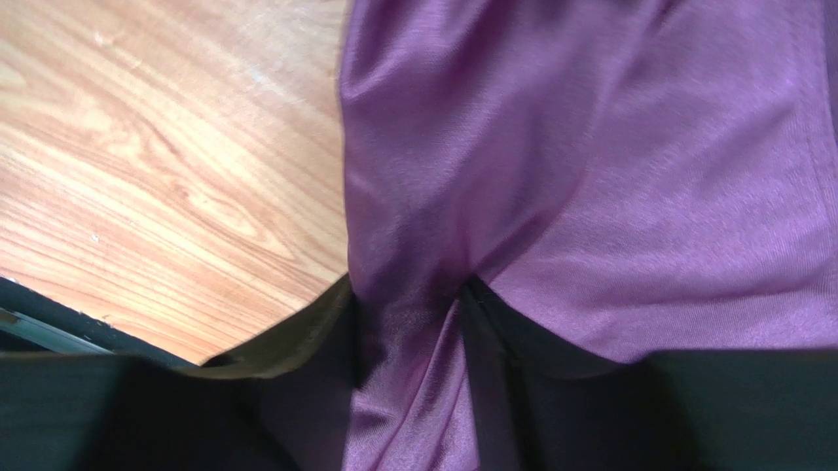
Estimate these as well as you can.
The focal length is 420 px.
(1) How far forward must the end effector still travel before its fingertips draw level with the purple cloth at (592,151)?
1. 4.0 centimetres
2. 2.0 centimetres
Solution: 2
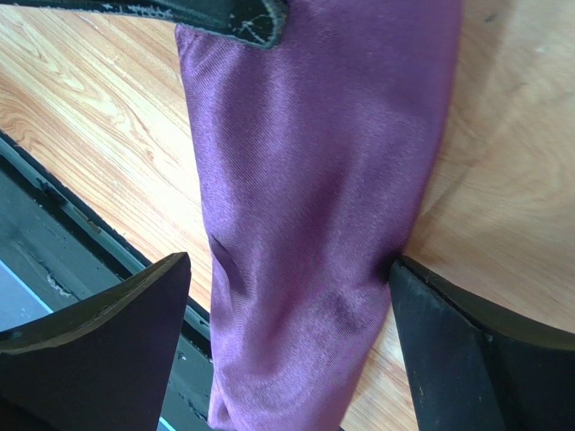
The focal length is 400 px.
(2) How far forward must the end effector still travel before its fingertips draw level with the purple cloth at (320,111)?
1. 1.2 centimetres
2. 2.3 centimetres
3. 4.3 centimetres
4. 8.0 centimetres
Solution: 2
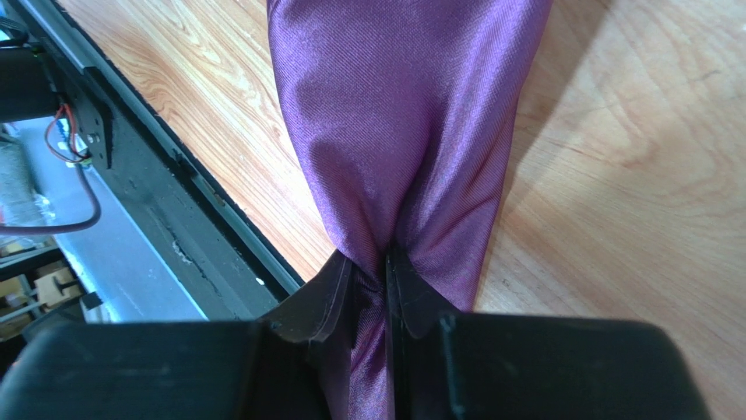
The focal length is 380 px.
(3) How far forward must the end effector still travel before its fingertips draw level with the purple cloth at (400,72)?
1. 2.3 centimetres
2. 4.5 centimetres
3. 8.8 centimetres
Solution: 1
